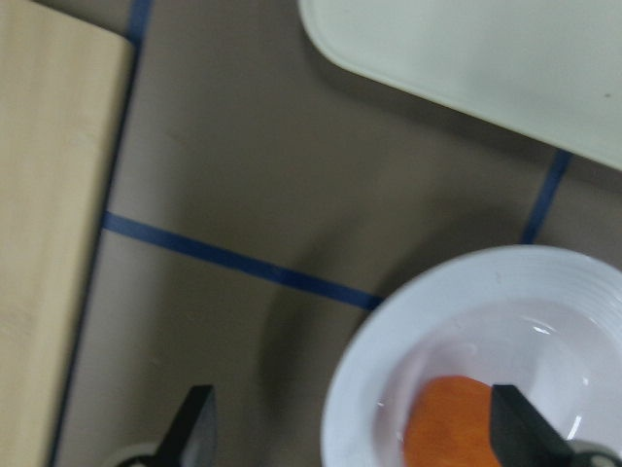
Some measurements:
Taking depth into account, the surface at (101, 349) and the surface at (156, 44) are 17.0 cm apart.
The depth of the surface at (156, 44) is 22.4 cm.
The surface at (32, 208) has a depth from the camera of 23.0 cm.
Straight-line distance, the surface at (421, 112) to the surface at (499, 359): 15.6 cm.
Relative to the camera, the surface at (421, 112) sits at a depth of 24.4 cm.
The distance from the camera to the surface at (514, 339) comes out to 27.1 cm.
The 3D distance between the surface at (32, 208) and the surface at (514, 339) comes to 27.8 cm.
